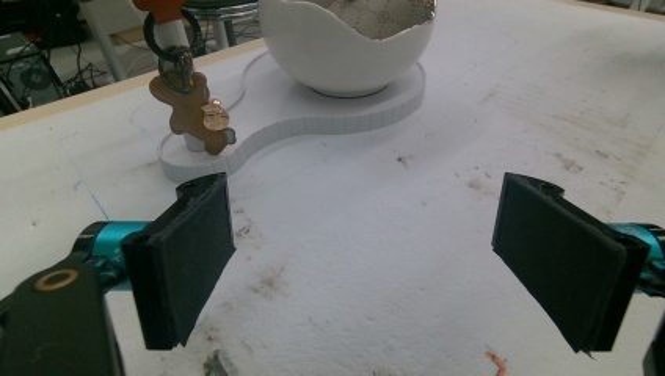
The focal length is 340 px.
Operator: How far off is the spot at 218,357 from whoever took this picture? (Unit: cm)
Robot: 14.4 centimetres
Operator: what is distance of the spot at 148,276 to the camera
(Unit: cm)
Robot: 6.6 centimetres
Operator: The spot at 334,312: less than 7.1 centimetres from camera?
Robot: No
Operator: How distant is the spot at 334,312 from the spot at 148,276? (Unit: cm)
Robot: 10.8 centimetres
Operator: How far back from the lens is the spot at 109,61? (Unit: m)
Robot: 1.517 metres
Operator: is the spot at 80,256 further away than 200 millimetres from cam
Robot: No
